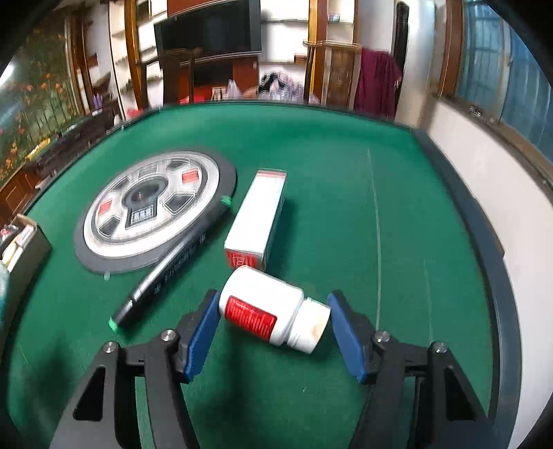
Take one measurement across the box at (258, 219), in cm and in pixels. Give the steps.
True span ≈ 3.1 cm
Endpoints: (237, 213), (276, 224)
Apparent span = sqrt((276 - 237)^2 + (224 - 213)^2) = 41 px
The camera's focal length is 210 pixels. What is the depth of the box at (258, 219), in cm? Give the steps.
Distance from the camera = focal length * true span / apparent span = 210 * 3.1 / 41 = 15.9 cm
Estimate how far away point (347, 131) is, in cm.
35.7
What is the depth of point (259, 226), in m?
0.152
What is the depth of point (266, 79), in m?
1.456
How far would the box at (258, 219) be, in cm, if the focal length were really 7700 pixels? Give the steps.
Distance from the camera = focal length * true span / apparent span = 7700 * 3.1 / 41 = 582.2 cm
